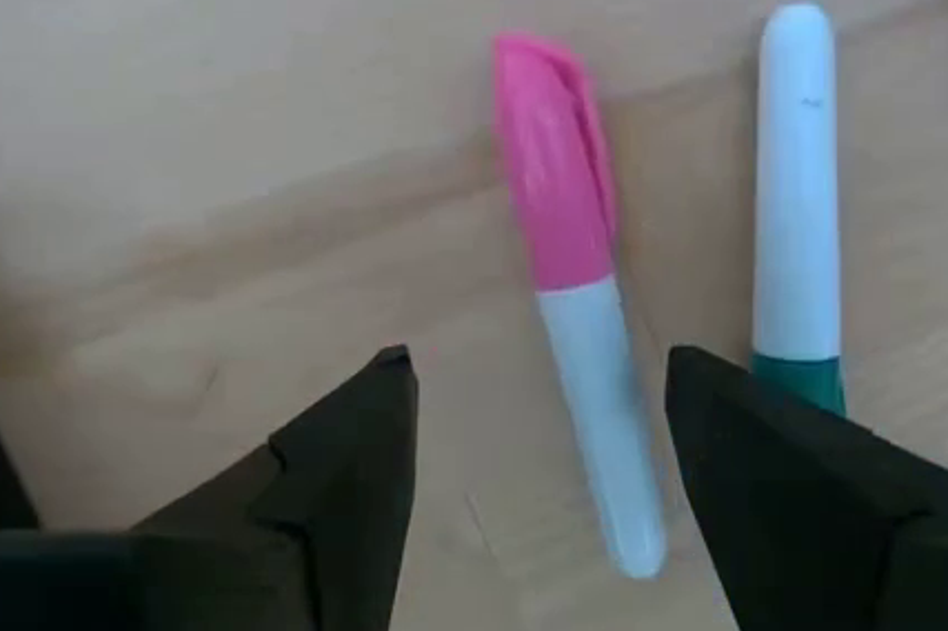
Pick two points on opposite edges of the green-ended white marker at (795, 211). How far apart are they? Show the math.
True size ≈ 1.2 cm
Edges: (756, 212), (835, 210)
Size in the image = √((835 - 756)² + (212 - 210)²) = 79 px
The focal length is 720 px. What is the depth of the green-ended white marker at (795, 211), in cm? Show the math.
Depth = focal length × true size / size in the image = 720 × 1.2 / 79 = 10.9 cm
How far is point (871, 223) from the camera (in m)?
0.119
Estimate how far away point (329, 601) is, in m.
0.064
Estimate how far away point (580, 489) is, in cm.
13.2
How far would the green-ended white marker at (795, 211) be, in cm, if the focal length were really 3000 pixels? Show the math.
Depth = focal length × true size / size in the image = 3000 × 1.2 / 79 = 45.6 cm
